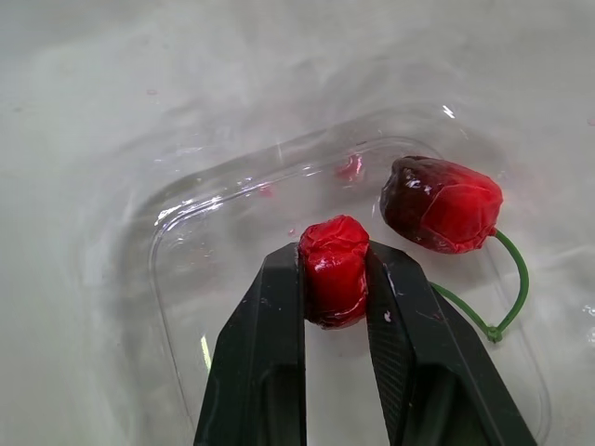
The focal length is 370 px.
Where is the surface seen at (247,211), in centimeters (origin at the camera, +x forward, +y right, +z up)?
(12.7, -1.7, 0.4)

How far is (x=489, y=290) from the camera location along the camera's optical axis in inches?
4.50

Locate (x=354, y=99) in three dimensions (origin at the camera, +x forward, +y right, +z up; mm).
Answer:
(130, 21, 44)

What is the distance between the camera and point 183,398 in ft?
0.388

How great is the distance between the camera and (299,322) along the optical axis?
65mm

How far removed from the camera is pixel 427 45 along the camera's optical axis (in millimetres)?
131

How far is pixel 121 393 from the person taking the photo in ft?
0.397

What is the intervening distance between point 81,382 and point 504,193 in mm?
154

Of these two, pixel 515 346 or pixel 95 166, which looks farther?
pixel 95 166

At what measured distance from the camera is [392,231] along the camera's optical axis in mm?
119

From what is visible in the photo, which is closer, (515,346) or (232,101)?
(515,346)

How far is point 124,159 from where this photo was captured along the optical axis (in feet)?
0.443

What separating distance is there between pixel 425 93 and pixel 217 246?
0.298 feet

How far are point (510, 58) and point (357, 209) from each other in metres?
0.076

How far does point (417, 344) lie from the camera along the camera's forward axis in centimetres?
6.1

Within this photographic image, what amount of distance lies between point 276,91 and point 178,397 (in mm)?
110

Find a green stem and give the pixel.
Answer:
(524,280)
